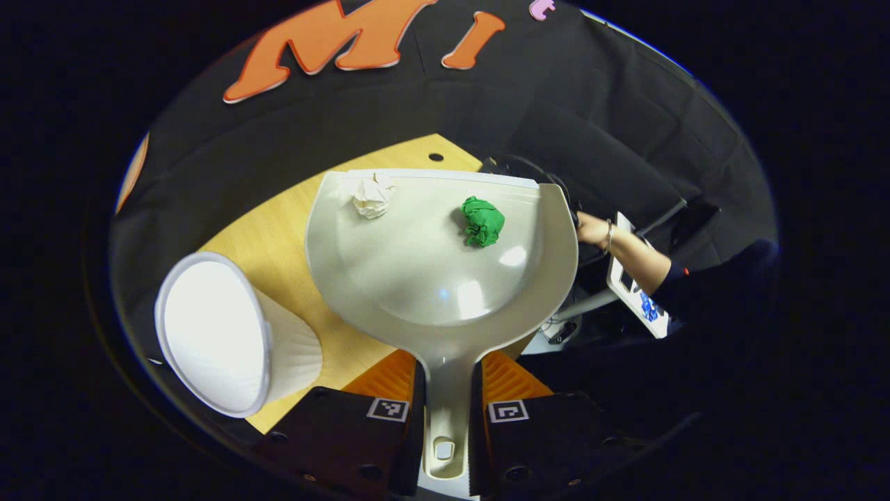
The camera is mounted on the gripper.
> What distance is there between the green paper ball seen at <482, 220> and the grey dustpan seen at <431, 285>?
Roughly 68 mm.
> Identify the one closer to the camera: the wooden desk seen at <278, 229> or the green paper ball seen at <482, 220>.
Closer: the green paper ball
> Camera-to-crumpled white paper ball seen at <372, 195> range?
It's about 162 mm away.
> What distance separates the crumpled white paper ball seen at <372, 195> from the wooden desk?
The distance is about 479 mm.
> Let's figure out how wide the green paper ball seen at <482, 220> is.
Best guess: 32 mm.
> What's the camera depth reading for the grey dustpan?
Roughly 166 mm from the viewpoint.
